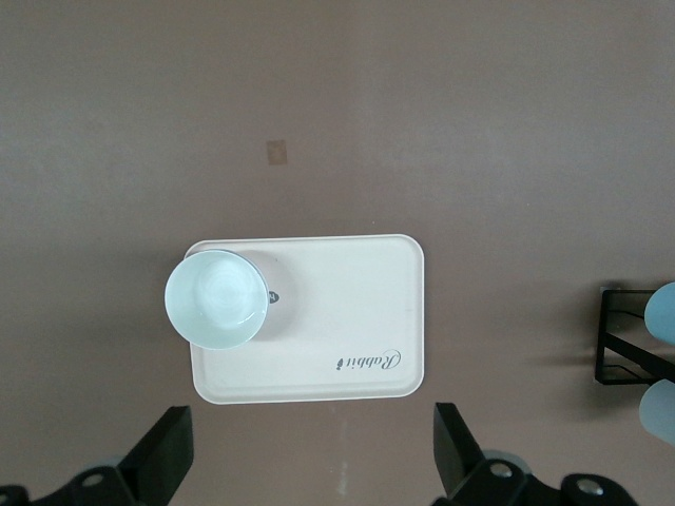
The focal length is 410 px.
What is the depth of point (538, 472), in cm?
58.5
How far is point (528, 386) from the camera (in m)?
0.566
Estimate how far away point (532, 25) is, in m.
0.496
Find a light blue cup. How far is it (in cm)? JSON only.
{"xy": [216, 294], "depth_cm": 51.6}
